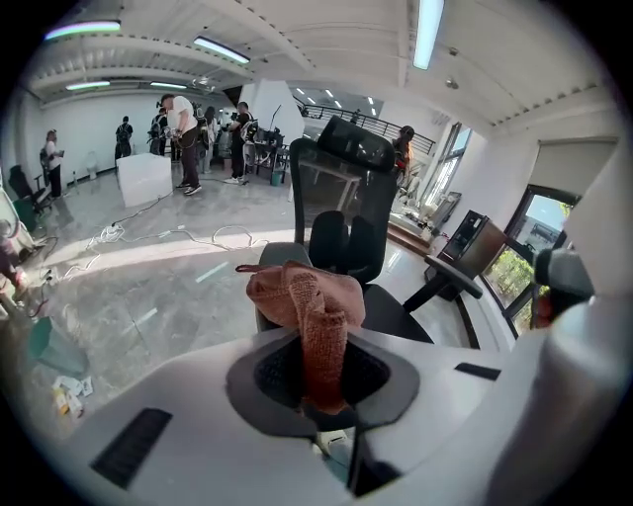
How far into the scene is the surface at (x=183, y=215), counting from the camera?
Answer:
4.7 ft
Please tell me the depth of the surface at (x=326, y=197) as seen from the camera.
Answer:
1.8 ft
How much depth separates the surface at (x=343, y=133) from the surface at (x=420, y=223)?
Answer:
8.9 ft
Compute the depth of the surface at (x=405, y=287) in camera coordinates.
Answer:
5.2 ft
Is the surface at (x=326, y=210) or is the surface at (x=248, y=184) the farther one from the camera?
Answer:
the surface at (x=248, y=184)
